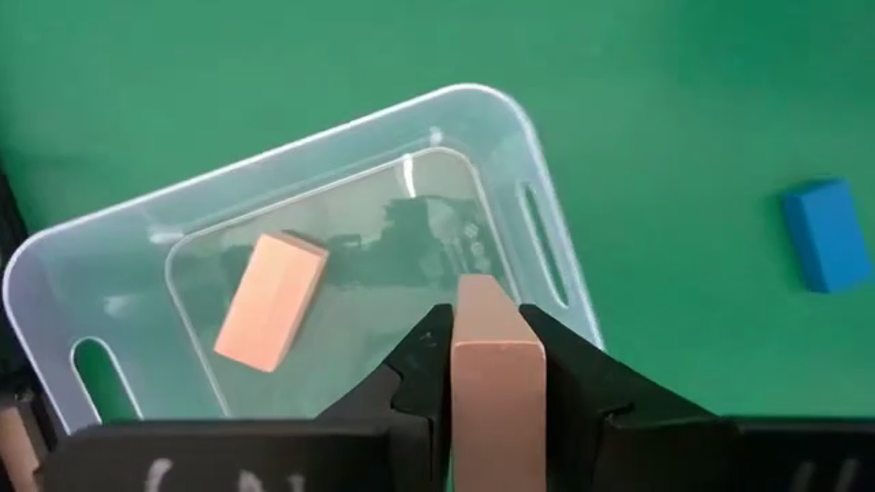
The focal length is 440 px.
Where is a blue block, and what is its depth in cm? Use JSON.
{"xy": [818, 207], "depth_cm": 24.8}
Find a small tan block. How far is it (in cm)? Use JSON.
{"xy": [287, 261], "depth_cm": 20.7}
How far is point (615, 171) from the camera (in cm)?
24.9
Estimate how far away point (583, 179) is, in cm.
24.8
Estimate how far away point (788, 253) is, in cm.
26.4
